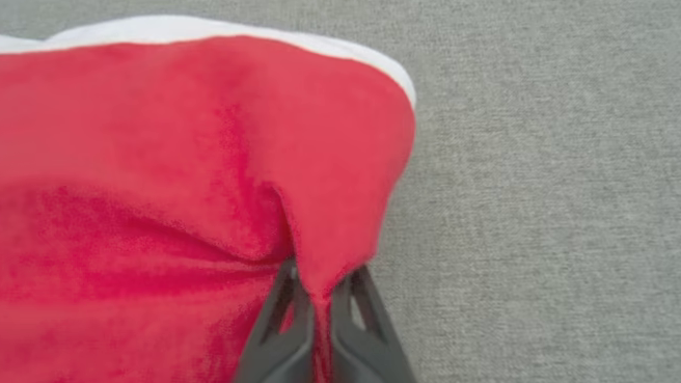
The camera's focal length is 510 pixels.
[request] What's the camera's distance to the spot at pixel (434, 209) in cm? Leave out the unit.
[reply] 16.9
[request] distance camera the spot at pixel (527, 336)
(in cm) Leave out the unit.
[reply] 14.6
[request] Camera-to-spot at pixel (461, 65) range in cm? Leave out the unit.
[reply] 20.6
[request] I want to know how far the spot at pixel (461, 65) is from the spot at pixel (505, 43). (in cm) Leave out the unit.
[reply] 2.3
[request] Report the depth value at the spot at pixel (19, 2). (in cm) Leave out the unit.
[reply] 24.2
[request] Depth to the spot at pixel (565, 170), please. (in cm) Leave out the unit.
[reply] 17.7
